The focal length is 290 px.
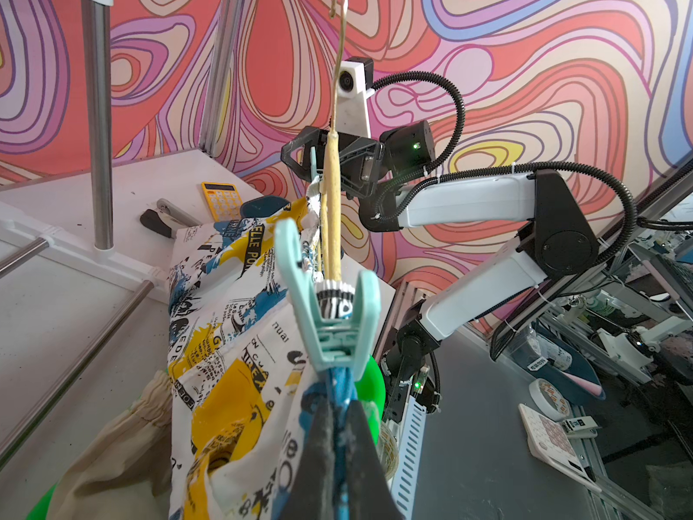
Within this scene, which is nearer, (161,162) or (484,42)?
(484,42)

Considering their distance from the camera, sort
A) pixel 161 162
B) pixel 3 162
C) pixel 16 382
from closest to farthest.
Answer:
pixel 16 382 → pixel 3 162 → pixel 161 162

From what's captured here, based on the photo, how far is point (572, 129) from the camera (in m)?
0.594

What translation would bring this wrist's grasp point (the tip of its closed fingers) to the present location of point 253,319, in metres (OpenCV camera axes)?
(-0.080, 0.000, 0.163)

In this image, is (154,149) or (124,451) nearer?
(124,451)

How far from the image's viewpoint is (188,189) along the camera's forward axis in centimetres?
71.1

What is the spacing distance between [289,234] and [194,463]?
0.203 m

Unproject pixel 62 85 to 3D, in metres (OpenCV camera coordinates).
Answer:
(-0.527, -0.302, 0.510)

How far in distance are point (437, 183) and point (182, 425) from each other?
0.416 metres

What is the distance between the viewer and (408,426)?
53.3 cm

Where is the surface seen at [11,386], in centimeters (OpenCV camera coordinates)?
(-39.2, 13.8, 32.4)

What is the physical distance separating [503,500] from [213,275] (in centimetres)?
59.5

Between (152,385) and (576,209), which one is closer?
(152,385)

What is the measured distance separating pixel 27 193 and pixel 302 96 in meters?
0.599

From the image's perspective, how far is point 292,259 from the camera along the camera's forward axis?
0.086 meters

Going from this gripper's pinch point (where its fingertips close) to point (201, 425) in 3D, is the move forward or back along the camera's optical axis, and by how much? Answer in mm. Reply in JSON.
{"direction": "forward", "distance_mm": 129}

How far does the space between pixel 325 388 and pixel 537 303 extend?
80.1 cm

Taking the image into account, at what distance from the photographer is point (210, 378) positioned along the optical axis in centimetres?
25.1

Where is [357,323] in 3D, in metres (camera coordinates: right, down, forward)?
(0.003, 0.019, 0.094)

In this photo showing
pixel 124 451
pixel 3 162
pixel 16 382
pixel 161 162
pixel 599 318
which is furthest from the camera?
pixel 599 318

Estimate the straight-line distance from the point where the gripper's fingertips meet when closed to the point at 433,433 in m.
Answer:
0.541

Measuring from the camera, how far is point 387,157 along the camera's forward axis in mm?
434

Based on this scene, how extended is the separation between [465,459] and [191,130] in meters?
1.015

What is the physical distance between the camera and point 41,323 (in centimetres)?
37.8

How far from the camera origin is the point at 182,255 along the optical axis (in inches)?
14.79

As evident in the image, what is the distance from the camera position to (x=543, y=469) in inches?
23.90

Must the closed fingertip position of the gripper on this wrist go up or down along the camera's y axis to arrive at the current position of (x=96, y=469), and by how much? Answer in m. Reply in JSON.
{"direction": "down", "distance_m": 0.113}
